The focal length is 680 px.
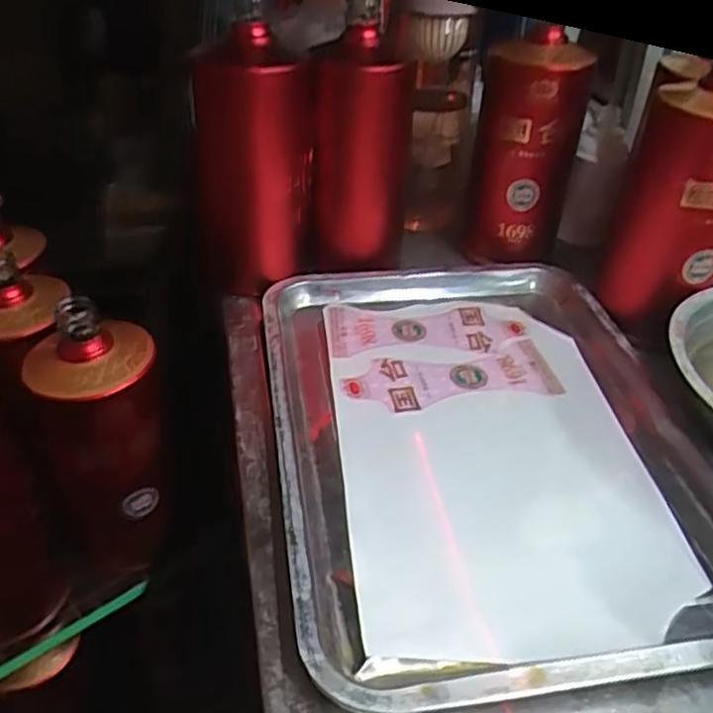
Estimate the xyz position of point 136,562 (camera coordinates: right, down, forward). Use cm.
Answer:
(-16.3, 15.2, 50.3)

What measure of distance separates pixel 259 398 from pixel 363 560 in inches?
5.56

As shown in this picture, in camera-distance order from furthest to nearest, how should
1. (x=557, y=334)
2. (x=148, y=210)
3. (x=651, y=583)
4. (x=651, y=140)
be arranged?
(x=148, y=210), (x=557, y=334), (x=651, y=140), (x=651, y=583)

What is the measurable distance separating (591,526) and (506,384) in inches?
5.07

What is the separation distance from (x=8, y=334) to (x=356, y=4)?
0.335 metres

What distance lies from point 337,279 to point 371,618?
0.291 m

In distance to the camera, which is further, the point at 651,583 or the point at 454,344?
the point at 454,344

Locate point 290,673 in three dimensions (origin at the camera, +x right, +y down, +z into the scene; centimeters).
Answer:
(-2.9, 14.1, 30.3)

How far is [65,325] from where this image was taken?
0.424 meters

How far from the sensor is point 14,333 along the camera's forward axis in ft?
1.506

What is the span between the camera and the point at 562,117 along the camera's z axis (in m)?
0.526

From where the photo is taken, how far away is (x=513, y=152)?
1.781 ft

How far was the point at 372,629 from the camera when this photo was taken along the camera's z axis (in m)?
0.320

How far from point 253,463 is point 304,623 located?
11.7 cm

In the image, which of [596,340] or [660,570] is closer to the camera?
[660,570]

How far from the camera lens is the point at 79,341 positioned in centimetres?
42.2

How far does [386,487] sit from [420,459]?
36 mm

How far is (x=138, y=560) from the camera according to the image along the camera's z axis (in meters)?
0.503

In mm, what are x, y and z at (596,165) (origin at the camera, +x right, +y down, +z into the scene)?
(211, -167, 598)

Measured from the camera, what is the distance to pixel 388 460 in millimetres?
420

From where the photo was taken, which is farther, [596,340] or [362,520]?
[596,340]

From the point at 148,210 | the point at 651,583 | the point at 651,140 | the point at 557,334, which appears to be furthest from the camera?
the point at 148,210

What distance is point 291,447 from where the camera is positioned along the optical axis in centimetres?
40.1
